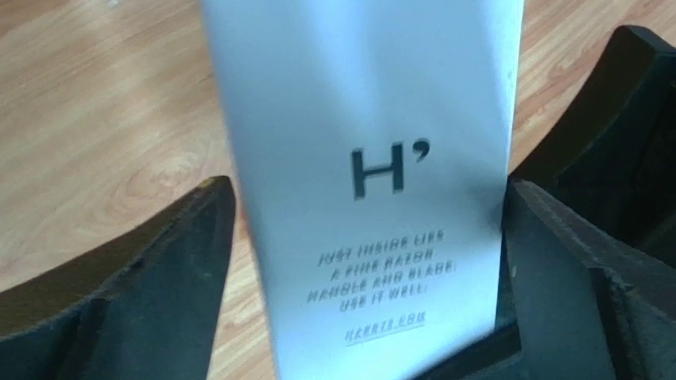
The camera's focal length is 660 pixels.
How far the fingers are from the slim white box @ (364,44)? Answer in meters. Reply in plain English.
The gap from the gripper tips to the slim white box @ (364,44) is around 0.045 m.

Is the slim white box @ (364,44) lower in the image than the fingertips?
No.

